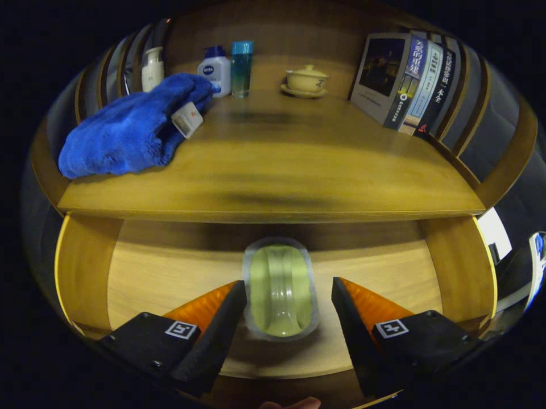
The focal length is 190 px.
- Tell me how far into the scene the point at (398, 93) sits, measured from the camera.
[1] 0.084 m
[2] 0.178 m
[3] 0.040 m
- [2]
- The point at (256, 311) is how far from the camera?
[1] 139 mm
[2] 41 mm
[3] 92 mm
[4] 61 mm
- [1]
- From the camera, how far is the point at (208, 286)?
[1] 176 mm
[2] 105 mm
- [1]
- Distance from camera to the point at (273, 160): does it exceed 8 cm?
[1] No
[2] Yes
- [2]
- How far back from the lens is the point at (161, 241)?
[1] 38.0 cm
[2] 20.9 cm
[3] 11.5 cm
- [2]
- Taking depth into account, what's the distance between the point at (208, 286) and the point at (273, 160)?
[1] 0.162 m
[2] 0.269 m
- [1]
